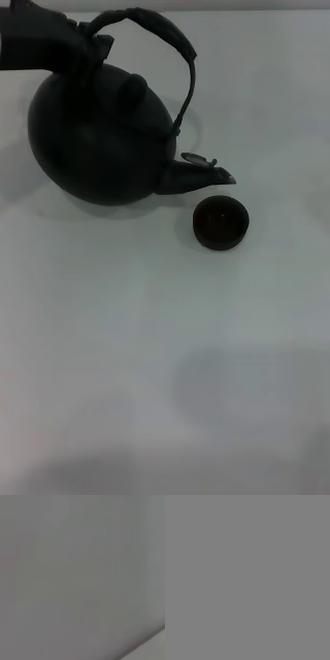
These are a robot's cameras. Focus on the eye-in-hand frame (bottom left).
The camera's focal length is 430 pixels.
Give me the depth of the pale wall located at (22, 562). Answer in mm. The depth is 327mm.
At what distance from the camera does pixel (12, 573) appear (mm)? 325mm from the camera.
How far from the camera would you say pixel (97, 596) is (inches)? About 15.8in.
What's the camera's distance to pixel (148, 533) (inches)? About 16.0in.
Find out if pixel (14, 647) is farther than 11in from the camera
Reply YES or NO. YES.
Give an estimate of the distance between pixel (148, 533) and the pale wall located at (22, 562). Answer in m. I'd say 0.136m.
